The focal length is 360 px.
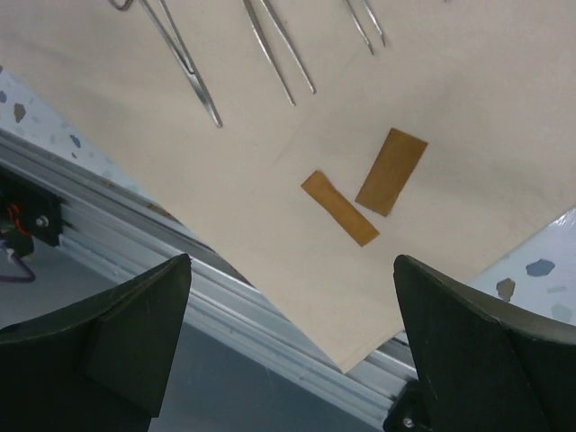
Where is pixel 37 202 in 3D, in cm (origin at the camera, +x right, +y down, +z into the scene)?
(-29.6, -2.1, 40.1)

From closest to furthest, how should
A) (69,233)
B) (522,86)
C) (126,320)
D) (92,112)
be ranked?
(126,320), (522,86), (92,112), (69,233)

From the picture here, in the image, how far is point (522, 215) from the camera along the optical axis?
0.214 m

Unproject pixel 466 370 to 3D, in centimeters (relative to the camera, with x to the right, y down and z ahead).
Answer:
(4.3, 3.7, 8.8)

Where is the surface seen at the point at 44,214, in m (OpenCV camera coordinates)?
(-0.289, -0.008, 0.404)

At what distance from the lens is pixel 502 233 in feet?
0.731

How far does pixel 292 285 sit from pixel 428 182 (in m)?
0.144

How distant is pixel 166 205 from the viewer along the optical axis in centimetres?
33.2

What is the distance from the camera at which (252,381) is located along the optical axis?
38.3 centimetres

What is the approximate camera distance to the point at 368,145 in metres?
0.236

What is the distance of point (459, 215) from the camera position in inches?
9.05

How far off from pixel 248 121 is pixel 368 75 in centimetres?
9.3

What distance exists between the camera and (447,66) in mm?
200

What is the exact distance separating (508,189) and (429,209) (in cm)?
4.7

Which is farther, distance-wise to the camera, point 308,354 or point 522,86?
point 308,354

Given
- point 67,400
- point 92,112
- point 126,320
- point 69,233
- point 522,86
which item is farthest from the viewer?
point 69,233

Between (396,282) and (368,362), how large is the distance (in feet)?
0.629

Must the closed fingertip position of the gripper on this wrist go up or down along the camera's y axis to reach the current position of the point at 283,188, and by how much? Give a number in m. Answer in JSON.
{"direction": "up", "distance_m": 0.043}

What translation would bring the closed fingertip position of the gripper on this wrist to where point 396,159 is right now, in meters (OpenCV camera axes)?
(0.068, -0.058, 0.082)

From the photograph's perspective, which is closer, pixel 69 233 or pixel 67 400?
pixel 67 400

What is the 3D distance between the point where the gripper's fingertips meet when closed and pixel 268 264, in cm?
16.3

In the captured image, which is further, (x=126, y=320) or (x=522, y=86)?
(x=522, y=86)

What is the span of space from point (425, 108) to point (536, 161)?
0.070 meters

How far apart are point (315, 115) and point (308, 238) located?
96 mm

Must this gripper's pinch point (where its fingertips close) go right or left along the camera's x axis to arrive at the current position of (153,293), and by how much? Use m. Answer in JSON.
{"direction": "left", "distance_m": 0.043}

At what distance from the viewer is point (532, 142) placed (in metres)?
0.198

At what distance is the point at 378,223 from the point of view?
0.255 metres
